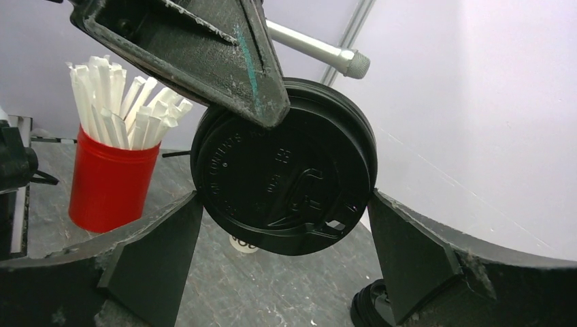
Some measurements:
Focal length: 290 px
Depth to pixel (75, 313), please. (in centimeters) Depth: 6.2 cm.
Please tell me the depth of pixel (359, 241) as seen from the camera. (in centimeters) 73.5 cm, roughly.
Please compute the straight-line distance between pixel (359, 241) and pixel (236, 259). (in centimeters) Straight line: 34.7 cm.
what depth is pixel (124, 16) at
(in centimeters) Roughly 11.5 cm from the viewpoint.
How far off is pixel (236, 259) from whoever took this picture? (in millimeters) It's roughly 519 mm from the lens.
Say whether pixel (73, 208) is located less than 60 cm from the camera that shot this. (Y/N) Y.
